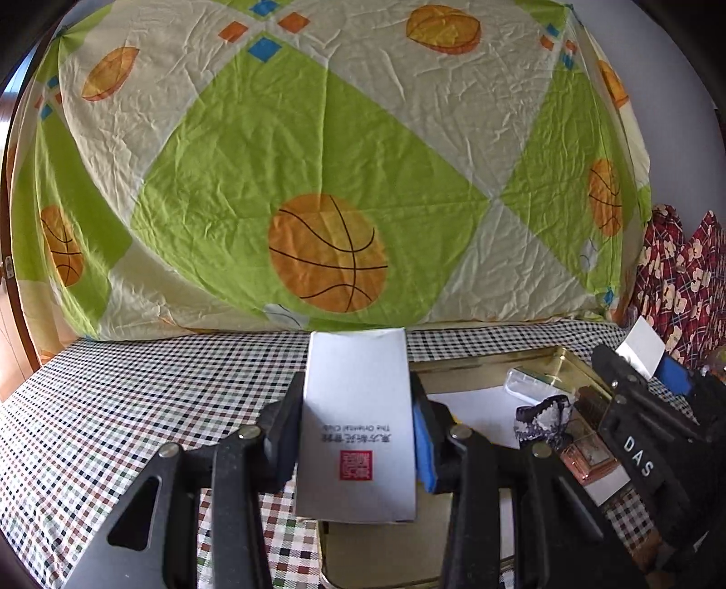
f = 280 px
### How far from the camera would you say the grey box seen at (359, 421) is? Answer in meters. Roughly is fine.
About 0.09 m.

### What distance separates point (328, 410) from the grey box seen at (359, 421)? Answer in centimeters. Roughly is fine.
About 1 cm.

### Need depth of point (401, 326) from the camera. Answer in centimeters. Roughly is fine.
About 42 cm.

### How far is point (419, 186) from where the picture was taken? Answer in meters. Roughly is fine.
About 0.33 m.

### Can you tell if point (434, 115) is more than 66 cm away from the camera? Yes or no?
No.

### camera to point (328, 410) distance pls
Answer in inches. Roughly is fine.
About 4 in.

